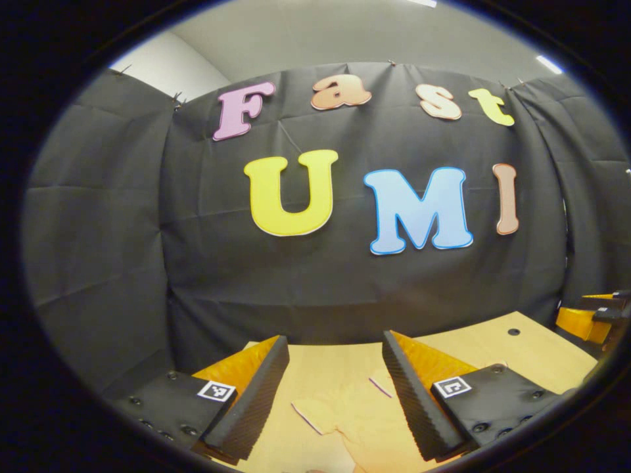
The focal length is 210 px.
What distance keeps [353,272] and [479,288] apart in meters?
0.531

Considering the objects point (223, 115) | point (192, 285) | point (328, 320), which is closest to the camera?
point (328, 320)

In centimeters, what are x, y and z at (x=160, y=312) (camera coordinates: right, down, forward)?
(-76.1, 40.4, 74.8)

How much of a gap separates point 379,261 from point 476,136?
2.717 ft

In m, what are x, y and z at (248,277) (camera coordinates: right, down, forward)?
(-0.264, 0.181, 0.782)

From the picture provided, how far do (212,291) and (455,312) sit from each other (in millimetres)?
1003

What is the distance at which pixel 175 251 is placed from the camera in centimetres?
84.3

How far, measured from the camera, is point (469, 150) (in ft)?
2.193

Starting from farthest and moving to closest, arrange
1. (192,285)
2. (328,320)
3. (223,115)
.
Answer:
(223,115), (192,285), (328,320)

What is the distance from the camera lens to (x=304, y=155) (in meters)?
0.797

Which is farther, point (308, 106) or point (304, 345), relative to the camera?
point (308, 106)

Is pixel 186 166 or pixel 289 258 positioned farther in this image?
pixel 186 166

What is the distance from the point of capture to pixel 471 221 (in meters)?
0.649

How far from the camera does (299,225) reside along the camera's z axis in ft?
2.529

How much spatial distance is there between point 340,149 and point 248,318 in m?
0.868

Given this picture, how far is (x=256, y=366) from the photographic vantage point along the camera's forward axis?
98mm

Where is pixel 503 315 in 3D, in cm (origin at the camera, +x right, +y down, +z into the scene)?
(81.0, 39.3, 57.0)

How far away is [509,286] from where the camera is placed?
1.941 ft

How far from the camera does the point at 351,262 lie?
0.727 m

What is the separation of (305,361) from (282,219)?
59.2 cm

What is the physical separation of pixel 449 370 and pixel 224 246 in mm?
862

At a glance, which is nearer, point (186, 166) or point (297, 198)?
point (297, 198)

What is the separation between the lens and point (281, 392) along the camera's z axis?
0.448 m
